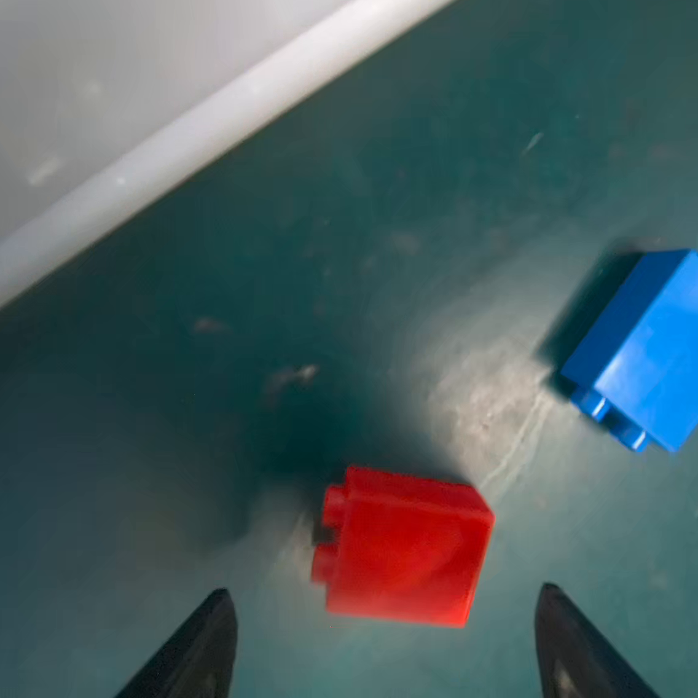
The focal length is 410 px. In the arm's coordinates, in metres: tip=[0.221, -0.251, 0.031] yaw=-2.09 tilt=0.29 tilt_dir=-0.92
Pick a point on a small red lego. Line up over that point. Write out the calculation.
Small red lego: at (401, 561)
Spot straight below the gripper: (376, 569)
Gap right in the image: about 0.006 m
Gap up in the image: about 0.001 m
Image right, in the arm's axes = (cos(yaw), sin(yaw)) = (cos(-2.09), sin(-2.09)) = (-0.496, -0.868)
Image up, in the arm's axes = (-sin(yaw), cos(yaw)) = (0.868, -0.496)
Move = gap right * image right + gap up * image up = 0.006 * (-0.496, -0.868) + 0.001 * (0.868, -0.496) = (-0.002, -0.006) m
Target = tip + move = (0.221, -0.251) + (-0.002, -0.006) = (0.219, -0.257) m
Length of the move = sqrt((-0.002)^2 + (-0.006)^2) = 0.006 m
Lined up to begin with (within 0.02 m)? 0.006 < 0.02, so yes
